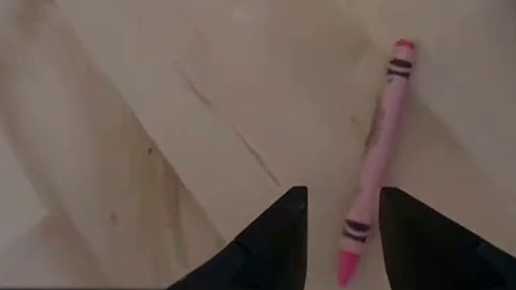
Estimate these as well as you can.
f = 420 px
How far in front of the tool tip does the pink crayon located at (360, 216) sit along the gripper's axis, ignoring sideways offset? A rough figure will do.
Roughly 4cm ahead of the tips.
